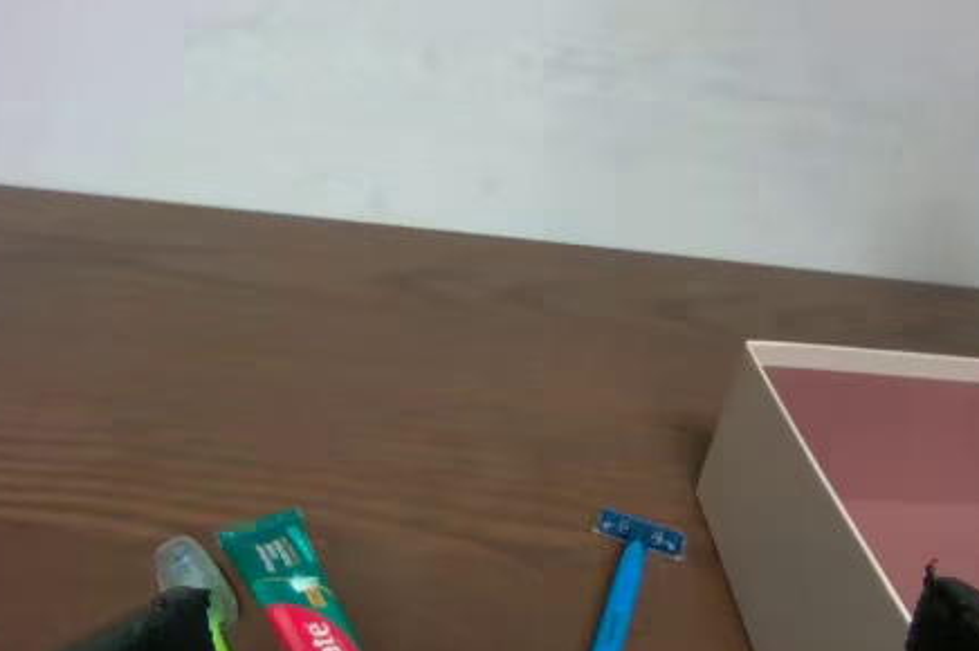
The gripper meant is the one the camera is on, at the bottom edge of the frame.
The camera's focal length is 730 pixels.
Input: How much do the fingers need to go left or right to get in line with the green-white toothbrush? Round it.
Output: left 13 centimetres
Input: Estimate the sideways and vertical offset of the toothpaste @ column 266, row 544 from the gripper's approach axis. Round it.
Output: left 11 centimetres and down 12 centimetres
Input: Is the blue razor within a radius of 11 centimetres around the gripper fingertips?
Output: nope
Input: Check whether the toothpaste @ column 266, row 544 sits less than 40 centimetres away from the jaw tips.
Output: yep
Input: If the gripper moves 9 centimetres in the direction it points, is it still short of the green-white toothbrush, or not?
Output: yep
